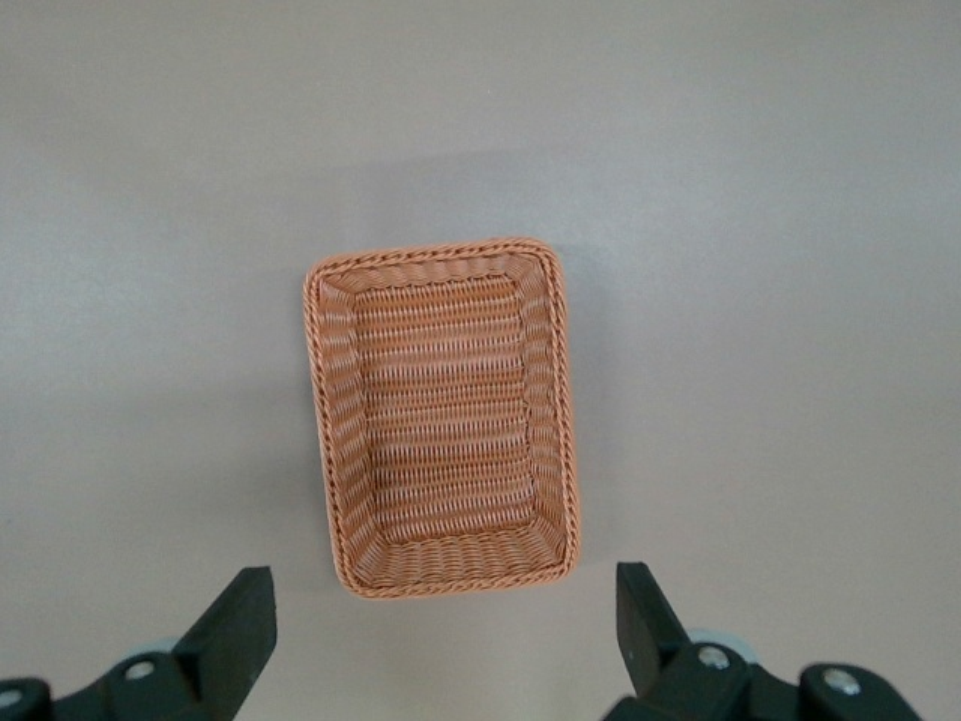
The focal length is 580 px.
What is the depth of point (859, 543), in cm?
63.5
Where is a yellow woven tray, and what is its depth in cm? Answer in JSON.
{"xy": [439, 344], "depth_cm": 60.5}
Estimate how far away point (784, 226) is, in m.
0.594
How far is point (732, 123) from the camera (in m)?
0.581
